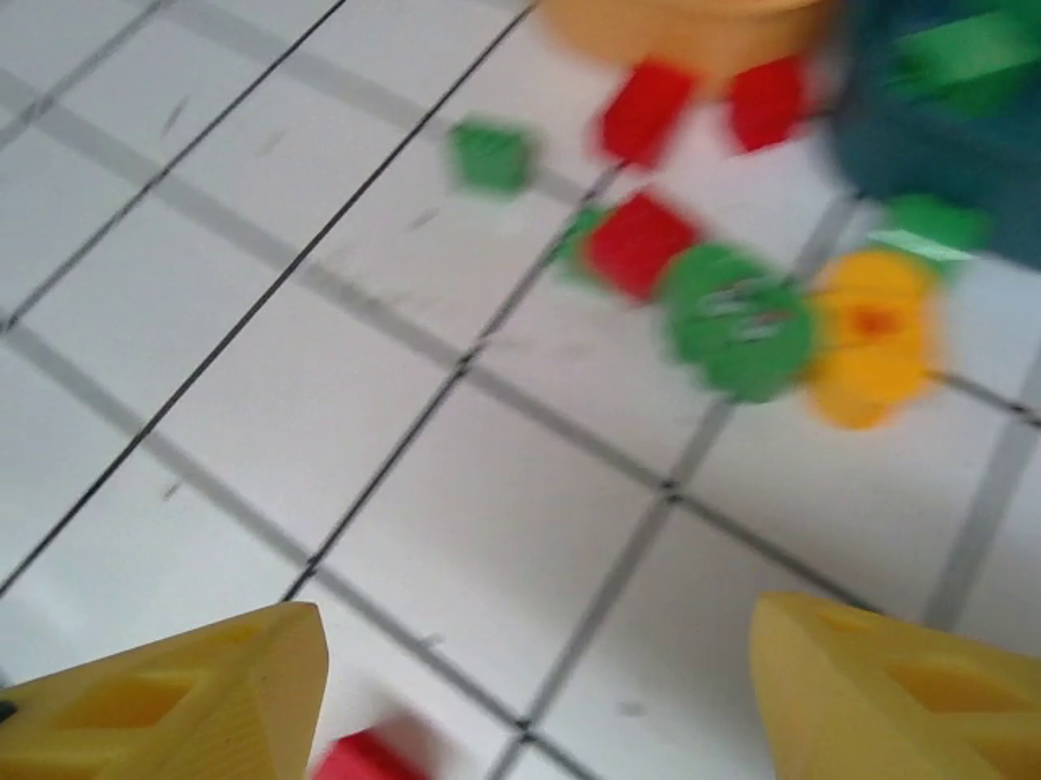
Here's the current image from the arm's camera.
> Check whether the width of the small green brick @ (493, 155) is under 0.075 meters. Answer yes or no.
Yes.
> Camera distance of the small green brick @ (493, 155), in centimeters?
Estimated at 28.1 centimeters.
